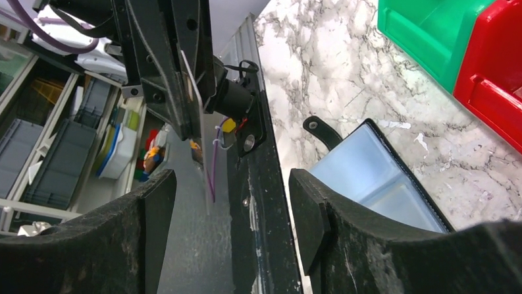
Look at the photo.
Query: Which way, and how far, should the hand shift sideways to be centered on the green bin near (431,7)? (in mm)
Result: Right 193 millimeters
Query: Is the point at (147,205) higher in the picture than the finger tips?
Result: No
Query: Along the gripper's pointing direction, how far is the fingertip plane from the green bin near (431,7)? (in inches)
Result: 7.7 inches
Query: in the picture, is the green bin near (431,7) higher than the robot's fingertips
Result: Yes
